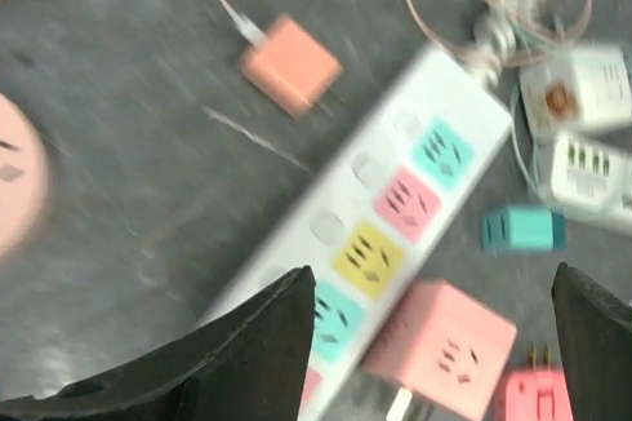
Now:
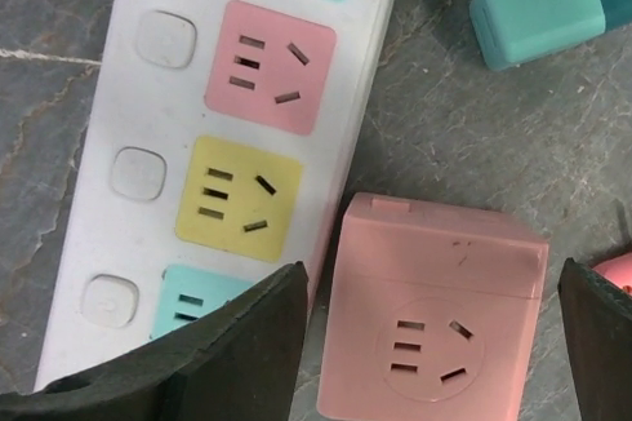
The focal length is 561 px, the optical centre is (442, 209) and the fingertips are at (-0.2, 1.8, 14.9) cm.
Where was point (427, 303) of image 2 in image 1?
[463, 338]
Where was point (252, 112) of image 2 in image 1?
[392, 222]
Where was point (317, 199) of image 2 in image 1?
[403, 277]
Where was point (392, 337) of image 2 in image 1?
[444, 349]
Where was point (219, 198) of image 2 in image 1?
[361, 256]
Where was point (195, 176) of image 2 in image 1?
[353, 239]
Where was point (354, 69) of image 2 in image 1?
[442, 222]
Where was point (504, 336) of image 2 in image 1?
[490, 368]
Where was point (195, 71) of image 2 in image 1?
[373, 189]
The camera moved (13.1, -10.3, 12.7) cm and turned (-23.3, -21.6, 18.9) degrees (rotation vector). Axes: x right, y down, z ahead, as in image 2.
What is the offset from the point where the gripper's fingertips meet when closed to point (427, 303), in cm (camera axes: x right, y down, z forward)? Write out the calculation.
Match in image 1: (463, 338)
Lens distortion: small
With the camera's turn undone = (463, 338) rotated by (23.3, 21.6, -18.9) degrees = (693, 56)
Disparity in x = 693 - 427 = 266 px
Pixels from centre = 693 - 442 = 251 px
Depth = (focal length × move right - pixels from centre × move ahead) / disparity = (561 × 13.1 - 251 × 12.7) / 266 = (7349.1 - 3187.7) / 266 = 4161.4 / 266 = 15.6 cm
Right of the camera = (x - centre x) × depth / focal length = (427 - 442) × 15.6 / 561 = -0.4 cm
Down from the camera = (y - centre y) × depth / focal length = (303 - 209) × 15.6 / 561 = 2.6 cm
Offset = (right, down, depth) - fingertips = (-0.4, 2.6, 15.6) - (-0.2, 1.8, 14.9) = (-0.2, 0.8, 0.7) cm
Is that point where the fingertips would close? maybe
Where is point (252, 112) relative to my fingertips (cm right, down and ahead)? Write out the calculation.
Match in image 1: (392, 222)
Lens distortion: small
With the camera's turn undone = (392, 222) rotated by (23.3, 21.6, -18.9) degrees = (578, -40)
Disparity in x = 578 - 252 = 326 px
Pixels from centre = 578 - 442 = 136 px
Depth = (focal length × move right - pixels from centre × move ahead) / disparity = (561 × 13.1 - 136 × 12.7) / 326 = (7349.1 - 1727.2) / 326 = 5621.9 / 326 = 17.2 cm
Right of the camera = (x - centre x) × depth / focal length = (252 - 442) × 17.2 / 561 = -5.8 cm
Down from the camera = (y - centre y) × depth / focal length = (112 - 209) × 17.2 / 561 = -3.0 cm
Offset = (right, down, depth) - fingertips = (-5.8, -3.0, 17.2) - (-0.2, 1.8, 14.9) = (-5.6, -4.8, 2.3) cm
Is that point where the fingertips would close? no
